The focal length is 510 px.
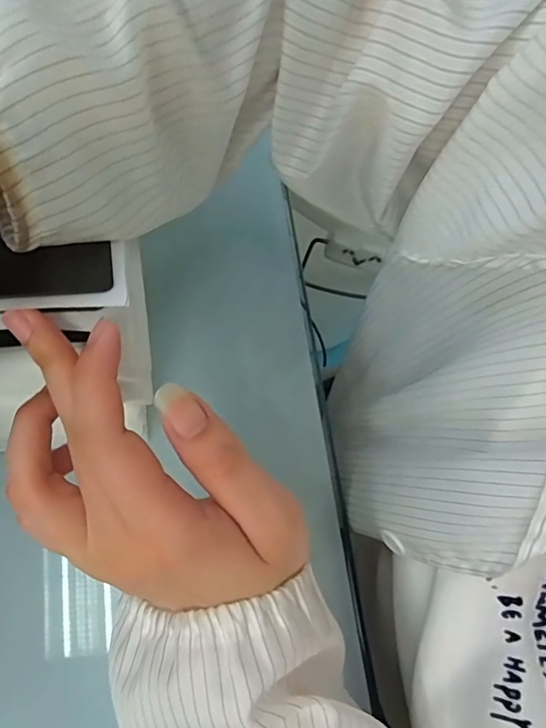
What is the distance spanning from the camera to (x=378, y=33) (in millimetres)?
252

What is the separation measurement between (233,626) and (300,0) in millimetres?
274

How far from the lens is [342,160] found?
1.055 feet

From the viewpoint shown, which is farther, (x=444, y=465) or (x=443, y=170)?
(x=444, y=465)

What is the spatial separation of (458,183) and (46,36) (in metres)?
0.190

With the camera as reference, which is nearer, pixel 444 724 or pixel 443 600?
pixel 444 724

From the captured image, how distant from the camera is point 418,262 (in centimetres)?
30.6

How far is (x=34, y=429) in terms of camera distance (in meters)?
0.167

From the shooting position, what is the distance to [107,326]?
16.9 cm

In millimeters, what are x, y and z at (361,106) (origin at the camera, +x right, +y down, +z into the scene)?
(37, -124, 272)

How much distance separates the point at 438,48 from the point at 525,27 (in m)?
0.030

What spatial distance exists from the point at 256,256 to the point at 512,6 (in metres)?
0.245

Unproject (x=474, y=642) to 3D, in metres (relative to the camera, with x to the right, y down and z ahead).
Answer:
(0.094, 0.140, 0.272)

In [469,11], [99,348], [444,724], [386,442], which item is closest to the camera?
[99,348]

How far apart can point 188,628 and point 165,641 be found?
15 mm

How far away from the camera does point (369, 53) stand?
25.5 centimetres

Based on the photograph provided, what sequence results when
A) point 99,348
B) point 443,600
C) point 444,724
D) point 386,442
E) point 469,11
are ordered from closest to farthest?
point 99,348 → point 469,11 → point 444,724 → point 443,600 → point 386,442

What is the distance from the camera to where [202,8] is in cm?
22.5

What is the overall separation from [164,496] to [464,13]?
8.97 inches

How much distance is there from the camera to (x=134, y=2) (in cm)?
19.0

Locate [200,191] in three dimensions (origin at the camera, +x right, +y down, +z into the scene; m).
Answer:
(-0.044, -0.091, 0.273)

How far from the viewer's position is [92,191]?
0.631 feet

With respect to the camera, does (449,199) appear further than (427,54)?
Yes
